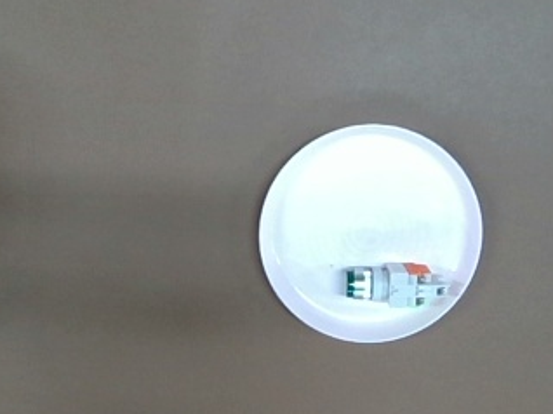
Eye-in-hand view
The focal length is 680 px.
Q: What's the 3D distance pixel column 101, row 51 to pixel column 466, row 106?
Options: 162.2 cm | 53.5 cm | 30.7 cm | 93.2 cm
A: 30.7 cm
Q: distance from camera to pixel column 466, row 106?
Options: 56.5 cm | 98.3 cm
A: 56.5 cm
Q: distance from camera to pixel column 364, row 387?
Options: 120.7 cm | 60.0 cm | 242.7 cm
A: 60.0 cm
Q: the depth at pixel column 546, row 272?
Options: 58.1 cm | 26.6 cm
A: 58.1 cm
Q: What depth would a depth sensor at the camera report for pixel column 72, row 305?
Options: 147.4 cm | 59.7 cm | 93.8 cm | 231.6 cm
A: 59.7 cm
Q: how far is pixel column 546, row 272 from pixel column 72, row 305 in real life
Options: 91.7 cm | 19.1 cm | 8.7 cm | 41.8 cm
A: 41.8 cm
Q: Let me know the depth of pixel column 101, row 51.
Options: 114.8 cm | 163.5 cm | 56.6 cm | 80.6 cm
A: 56.6 cm
